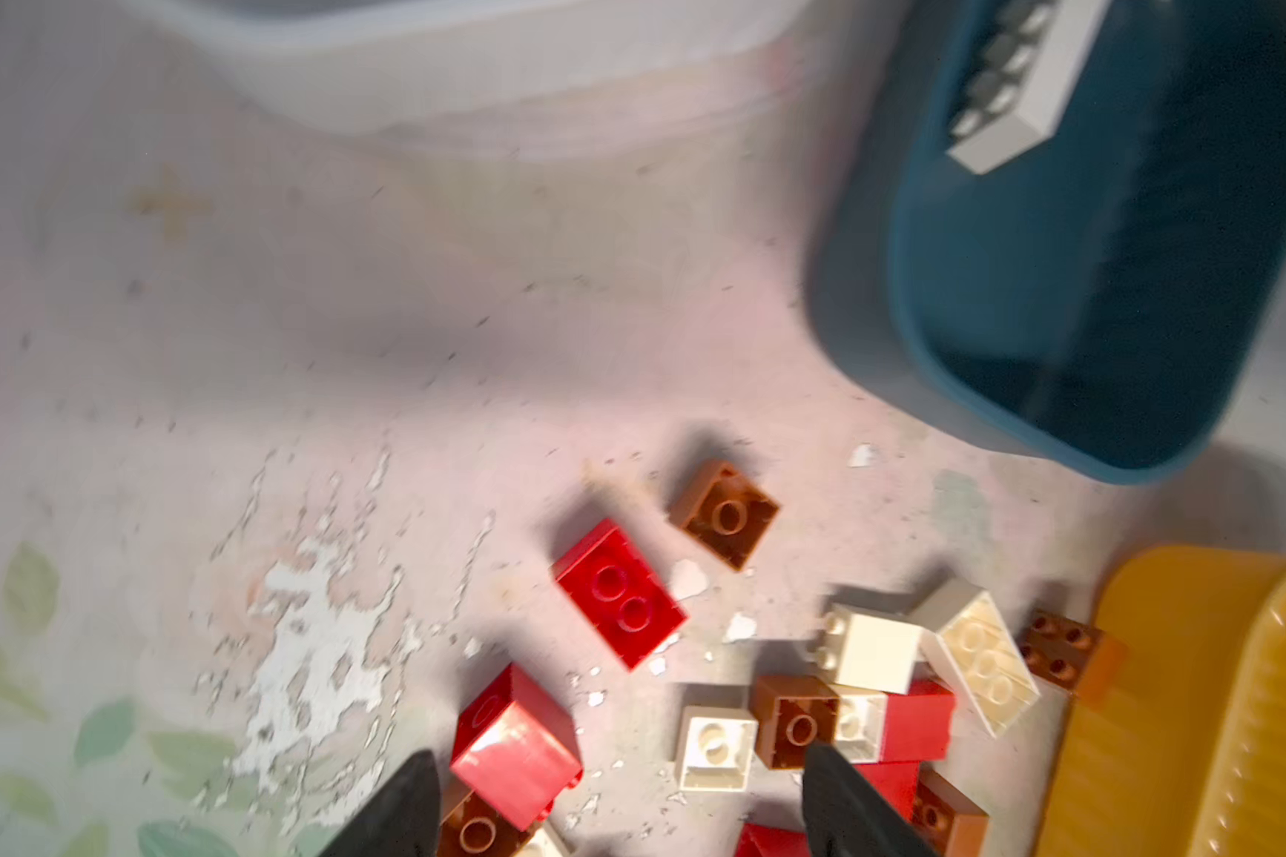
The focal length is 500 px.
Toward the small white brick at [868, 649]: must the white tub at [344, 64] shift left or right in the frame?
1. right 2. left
1
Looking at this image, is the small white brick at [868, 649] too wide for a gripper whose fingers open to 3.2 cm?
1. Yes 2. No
1
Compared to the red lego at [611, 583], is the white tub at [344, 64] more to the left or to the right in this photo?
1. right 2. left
2
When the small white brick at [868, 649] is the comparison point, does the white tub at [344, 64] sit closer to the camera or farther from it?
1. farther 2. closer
2
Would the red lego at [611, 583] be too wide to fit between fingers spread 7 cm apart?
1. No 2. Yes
1
